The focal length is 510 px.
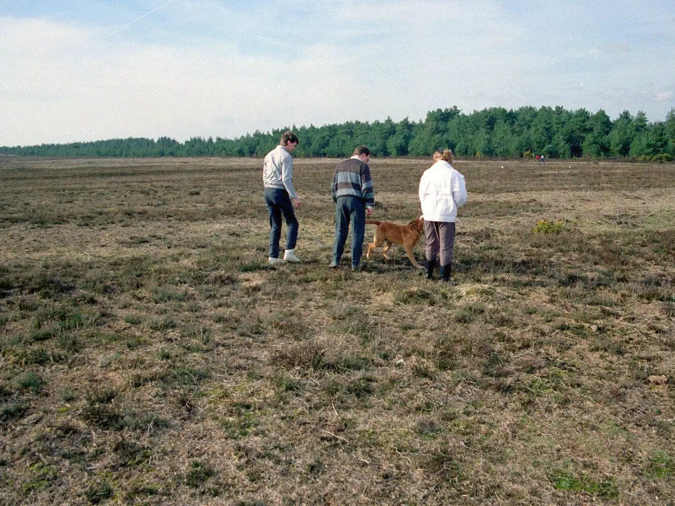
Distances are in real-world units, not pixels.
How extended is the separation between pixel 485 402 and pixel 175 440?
2.47 metres

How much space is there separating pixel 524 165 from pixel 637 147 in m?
29.1

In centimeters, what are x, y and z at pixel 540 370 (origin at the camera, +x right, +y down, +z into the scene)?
(194, 112, 485)

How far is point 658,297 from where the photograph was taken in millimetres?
7110

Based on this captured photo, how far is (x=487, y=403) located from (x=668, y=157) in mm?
78682

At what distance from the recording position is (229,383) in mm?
4558

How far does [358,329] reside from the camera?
5.84m

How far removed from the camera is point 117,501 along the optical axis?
3.08 metres

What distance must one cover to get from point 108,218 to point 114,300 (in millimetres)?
9447

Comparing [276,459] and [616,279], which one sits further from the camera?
[616,279]

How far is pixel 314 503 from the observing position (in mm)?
3066

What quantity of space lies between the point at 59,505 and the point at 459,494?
2390 millimetres

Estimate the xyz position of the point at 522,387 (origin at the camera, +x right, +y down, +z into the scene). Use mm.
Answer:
(1646, 1201, 4503)

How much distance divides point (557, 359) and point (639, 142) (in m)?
85.1

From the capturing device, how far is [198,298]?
7147 mm

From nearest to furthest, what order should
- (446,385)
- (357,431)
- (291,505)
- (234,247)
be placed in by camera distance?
(291,505), (357,431), (446,385), (234,247)

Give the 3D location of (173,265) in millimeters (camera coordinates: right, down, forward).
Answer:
(-2939, 223, 9218)

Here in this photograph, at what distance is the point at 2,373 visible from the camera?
4.69 m

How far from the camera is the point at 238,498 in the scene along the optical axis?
3.09m

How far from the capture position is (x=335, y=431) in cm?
380

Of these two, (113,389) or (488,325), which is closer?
(113,389)

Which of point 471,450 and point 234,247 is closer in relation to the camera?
point 471,450

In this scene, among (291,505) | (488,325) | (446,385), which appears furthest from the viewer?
(488,325)
